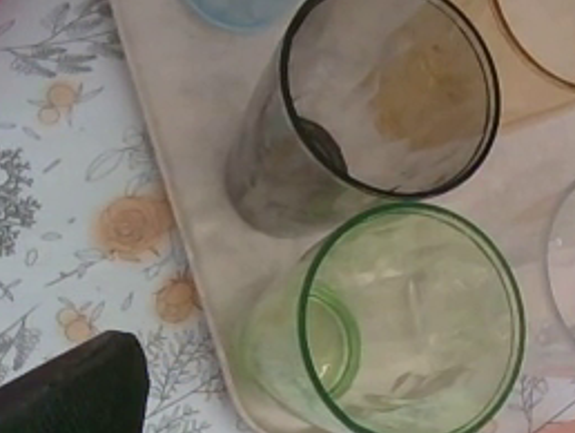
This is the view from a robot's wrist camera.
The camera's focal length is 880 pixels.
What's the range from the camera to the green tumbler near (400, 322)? Around 15.0in
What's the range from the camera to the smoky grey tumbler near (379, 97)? Around 15.3in
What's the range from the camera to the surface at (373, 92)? Around 15.3in
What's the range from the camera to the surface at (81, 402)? Around 4.9in
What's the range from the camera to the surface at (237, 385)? Around 15.9in
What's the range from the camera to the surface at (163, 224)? Around 16.4in
